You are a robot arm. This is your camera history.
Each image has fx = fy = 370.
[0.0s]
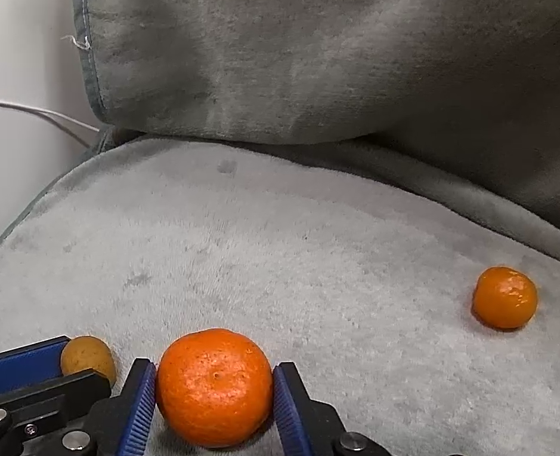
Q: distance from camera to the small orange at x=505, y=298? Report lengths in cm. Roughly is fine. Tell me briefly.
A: Roughly 12 centimetres from the viewpoint.
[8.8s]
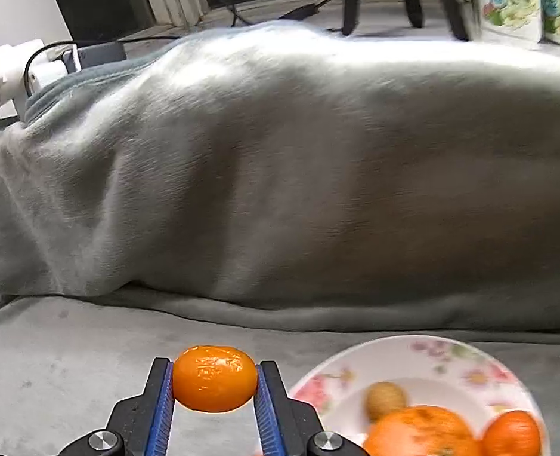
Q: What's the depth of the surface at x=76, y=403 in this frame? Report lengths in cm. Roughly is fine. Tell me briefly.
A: 25 centimetres or so.
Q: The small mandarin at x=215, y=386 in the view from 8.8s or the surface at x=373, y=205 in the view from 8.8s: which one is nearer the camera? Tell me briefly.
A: Should be the small mandarin at x=215, y=386 in the view from 8.8s.
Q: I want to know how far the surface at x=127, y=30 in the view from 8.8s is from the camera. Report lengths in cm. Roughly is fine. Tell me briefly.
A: About 77 centimetres from the camera.
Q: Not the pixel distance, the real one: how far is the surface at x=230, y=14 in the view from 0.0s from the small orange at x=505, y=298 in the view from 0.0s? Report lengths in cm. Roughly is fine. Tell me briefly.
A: I get 19 centimetres.
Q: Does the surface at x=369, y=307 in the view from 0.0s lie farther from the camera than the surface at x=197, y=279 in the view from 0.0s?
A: No.
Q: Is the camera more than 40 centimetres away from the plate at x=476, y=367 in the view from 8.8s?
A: No.
